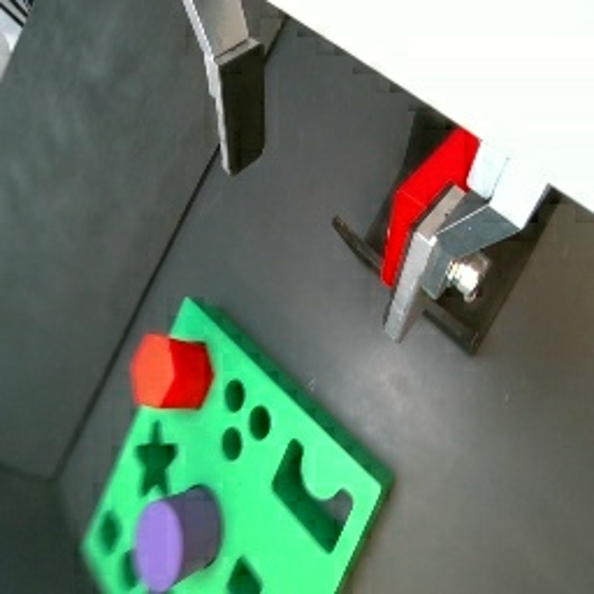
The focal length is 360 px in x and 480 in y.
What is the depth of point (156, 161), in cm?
42.5
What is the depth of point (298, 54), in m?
0.41
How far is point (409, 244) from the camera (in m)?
0.11
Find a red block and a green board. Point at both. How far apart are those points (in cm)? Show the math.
Red block: pixel (165, 372), depth: about 30.0 cm
Green board: pixel (298, 495), depth: about 31.5 cm
Gap across the image: about 13.7 cm
Depth gap = 31.5 - 30.0 = 1.5 cm
Total distance = sqrt(gap across the image^2 + depth gap^2) = sqrt(13.7^2 + 1.5^2) = 13.8 cm
